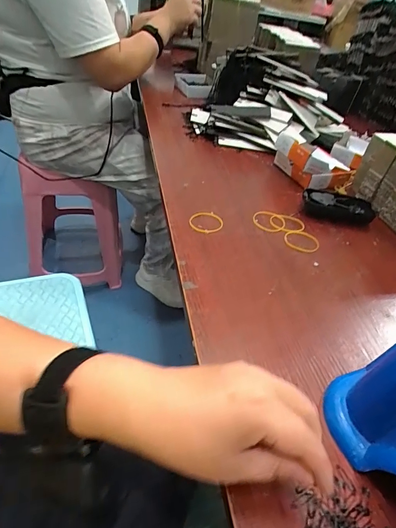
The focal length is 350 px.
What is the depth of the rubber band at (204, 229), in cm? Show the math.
Edges: (188, 223), (223, 223)
Physical span ≈ 4.9 cm
Span in pixels = 223 - 188 = 35 px
Depth = focal length · physical span / span in pixels = 350 · 4.9 / 35 = 49.0 cm
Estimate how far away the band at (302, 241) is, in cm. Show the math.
Edges: (284, 233), (318, 249)
Physical span ≈ 5.2 cm
Span in pixels = √((318 - 284)² + (249 - 233)²) = 38 px
Depth = focal length · physical span / span in pixels = 350 · 5.2 / 38 = 47.9 cm
